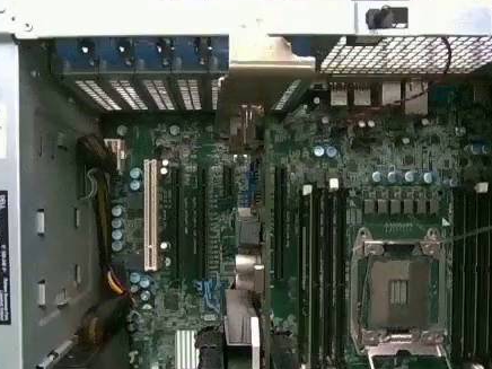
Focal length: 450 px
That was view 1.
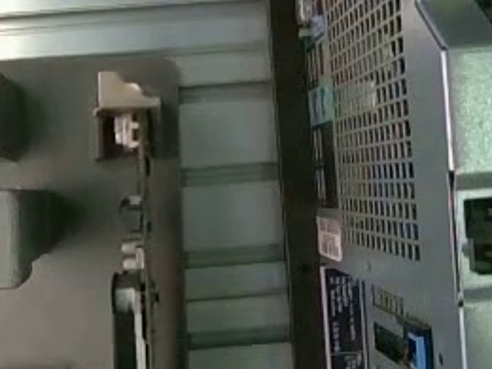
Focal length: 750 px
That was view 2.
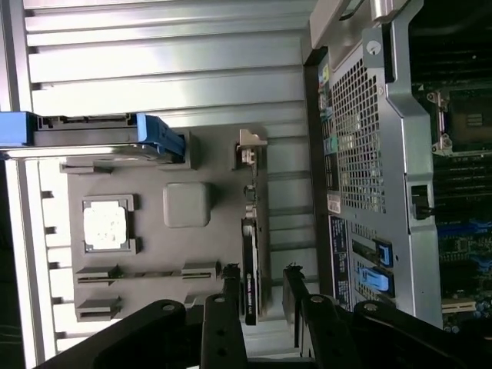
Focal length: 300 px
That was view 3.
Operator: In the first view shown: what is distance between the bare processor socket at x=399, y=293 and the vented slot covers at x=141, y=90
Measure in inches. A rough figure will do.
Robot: 10
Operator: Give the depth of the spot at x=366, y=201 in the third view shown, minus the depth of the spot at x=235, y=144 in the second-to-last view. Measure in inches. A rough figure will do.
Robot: -5
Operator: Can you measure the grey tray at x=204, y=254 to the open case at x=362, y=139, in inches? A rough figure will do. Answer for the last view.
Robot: 8
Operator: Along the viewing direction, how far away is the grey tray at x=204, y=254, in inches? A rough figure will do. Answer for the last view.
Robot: 13
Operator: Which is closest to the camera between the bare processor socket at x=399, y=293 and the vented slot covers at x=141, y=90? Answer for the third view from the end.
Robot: vented slot covers
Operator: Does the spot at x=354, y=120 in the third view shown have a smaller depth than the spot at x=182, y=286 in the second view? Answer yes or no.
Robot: Yes
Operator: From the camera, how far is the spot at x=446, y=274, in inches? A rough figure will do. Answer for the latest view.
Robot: 13
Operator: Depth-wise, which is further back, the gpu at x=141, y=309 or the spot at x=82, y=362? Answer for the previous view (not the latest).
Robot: spot at x=82, y=362
